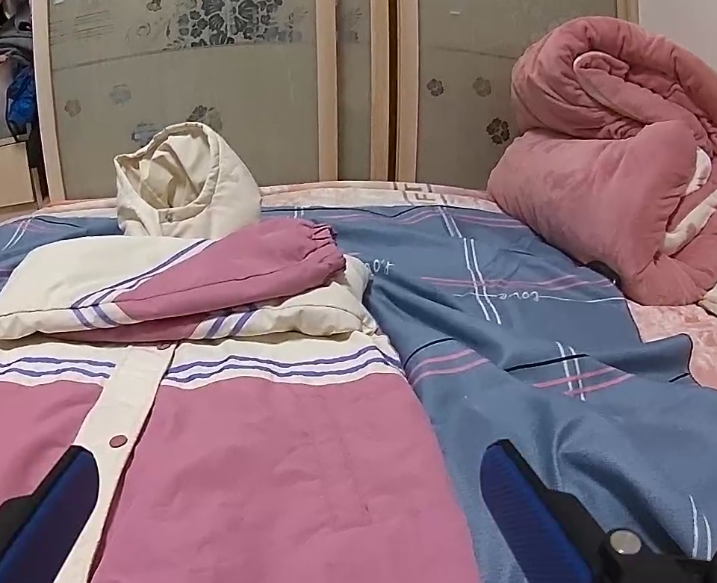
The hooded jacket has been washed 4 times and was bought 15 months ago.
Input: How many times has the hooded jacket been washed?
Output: The hooded jacket has been washed 4 times.
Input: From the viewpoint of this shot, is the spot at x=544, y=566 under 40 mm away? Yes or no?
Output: no
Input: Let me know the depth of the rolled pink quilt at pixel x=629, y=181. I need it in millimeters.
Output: around 684 mm
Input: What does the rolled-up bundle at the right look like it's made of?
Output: Soft, plush fabric
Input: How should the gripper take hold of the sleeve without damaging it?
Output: Pinch the fabric gently, avoiding snags.
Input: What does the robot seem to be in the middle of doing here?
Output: It seems to be folding a jacket laid out on a bed.
